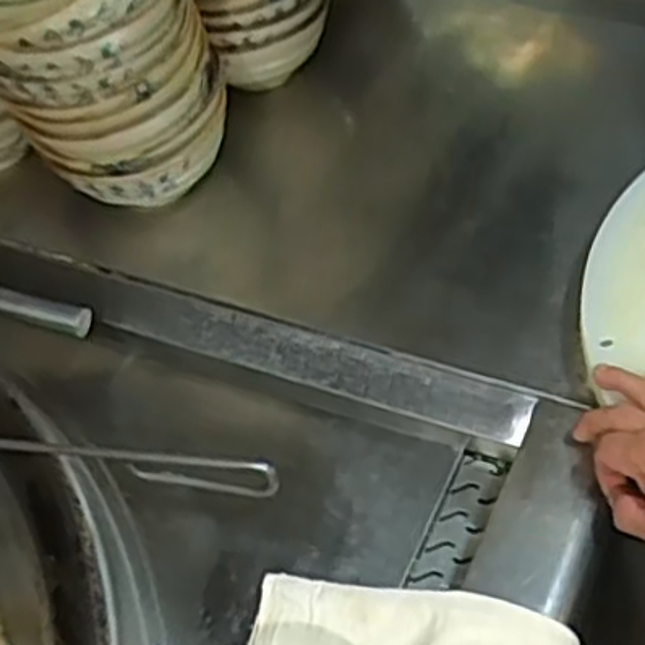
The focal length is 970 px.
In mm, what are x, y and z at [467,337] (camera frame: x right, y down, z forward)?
(116, 13, 772)

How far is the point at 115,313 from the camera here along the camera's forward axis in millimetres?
871

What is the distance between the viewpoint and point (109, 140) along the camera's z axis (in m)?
0.815

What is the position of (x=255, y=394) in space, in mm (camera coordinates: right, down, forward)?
(-54, 62, 820)

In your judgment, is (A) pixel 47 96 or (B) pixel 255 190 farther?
(B) pixel 255 190

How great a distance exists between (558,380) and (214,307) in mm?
292

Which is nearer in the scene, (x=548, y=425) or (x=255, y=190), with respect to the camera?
(x=548, y=425)

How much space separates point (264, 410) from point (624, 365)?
297mm

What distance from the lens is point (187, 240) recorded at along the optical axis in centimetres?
92.4

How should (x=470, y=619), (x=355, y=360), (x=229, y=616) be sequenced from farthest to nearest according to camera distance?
(x=355, y=360) → (x=229, y=616) → (x=470, y=619)

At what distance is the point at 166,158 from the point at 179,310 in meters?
0.123

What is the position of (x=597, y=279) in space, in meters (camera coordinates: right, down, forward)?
(0.213, -0.033, 0.742)

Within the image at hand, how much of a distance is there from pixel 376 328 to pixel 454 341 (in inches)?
3.81

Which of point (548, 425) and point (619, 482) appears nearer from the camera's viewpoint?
point (619, 482)

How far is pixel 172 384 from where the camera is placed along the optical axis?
2.787 ft

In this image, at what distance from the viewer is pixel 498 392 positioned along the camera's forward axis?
2.436ft

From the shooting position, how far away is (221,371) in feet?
2.735

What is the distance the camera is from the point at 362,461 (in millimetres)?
765

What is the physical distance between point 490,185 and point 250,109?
0.823ft

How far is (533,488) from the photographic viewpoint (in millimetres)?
683

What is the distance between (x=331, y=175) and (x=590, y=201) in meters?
0.263

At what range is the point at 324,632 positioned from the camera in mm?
670

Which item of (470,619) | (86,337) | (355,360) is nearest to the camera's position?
(470,619)
